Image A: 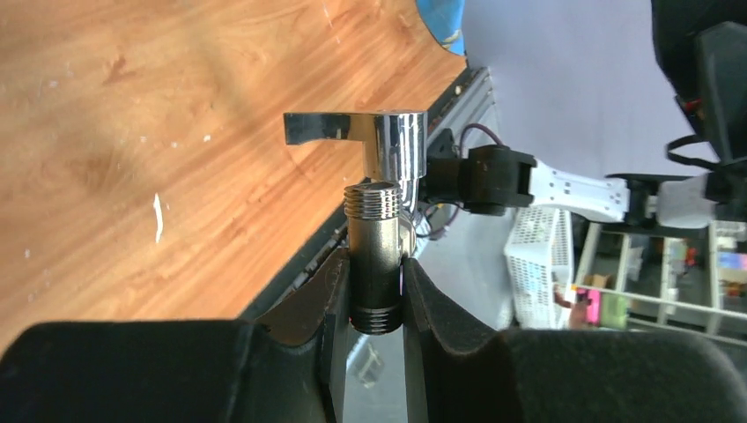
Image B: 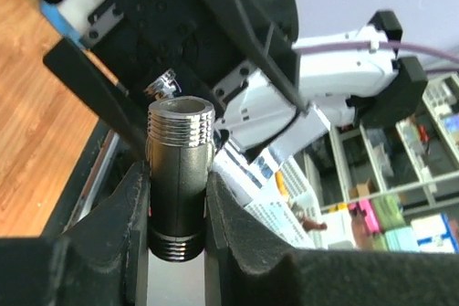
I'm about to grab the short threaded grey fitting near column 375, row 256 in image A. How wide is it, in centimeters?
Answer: 1.8
